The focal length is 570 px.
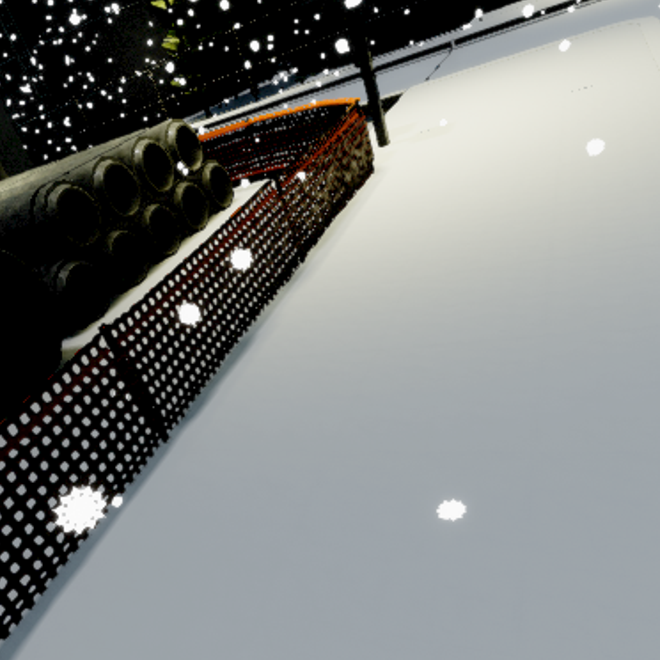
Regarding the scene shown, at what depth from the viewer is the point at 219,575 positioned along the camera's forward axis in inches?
121

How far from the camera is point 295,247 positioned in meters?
6.95

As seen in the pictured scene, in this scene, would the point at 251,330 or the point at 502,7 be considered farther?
the point at 502,7

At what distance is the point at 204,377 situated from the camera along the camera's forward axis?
16.8 ft

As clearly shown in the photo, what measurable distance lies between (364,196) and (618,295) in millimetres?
4942

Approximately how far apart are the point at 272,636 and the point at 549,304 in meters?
3.29

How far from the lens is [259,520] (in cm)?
338

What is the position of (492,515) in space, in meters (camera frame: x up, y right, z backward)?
(-0.99, 0.84, -2.98)

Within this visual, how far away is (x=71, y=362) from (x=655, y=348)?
3.82m

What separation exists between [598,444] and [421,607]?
4.57 feet

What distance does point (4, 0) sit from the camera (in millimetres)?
31281

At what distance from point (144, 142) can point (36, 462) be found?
7.49 m

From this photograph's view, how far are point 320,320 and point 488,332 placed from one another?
1.71 meters

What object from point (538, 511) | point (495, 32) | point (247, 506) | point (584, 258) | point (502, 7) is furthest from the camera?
point (502, 7)

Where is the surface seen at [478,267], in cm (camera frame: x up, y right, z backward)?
(55, 136, -562)

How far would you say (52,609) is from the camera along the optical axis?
10.4 ft

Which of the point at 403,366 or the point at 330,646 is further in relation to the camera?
the point at 403,366

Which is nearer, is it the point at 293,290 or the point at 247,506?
the point at 247,506

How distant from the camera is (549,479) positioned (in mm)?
3098

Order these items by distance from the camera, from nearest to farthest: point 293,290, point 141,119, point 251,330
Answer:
1. point 251,330
2. point 293,290
3. point 141,119

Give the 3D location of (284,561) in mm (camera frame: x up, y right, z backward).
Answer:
(-1312, -259, -3050)

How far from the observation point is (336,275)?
6524 millimetres

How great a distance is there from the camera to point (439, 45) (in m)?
22.2
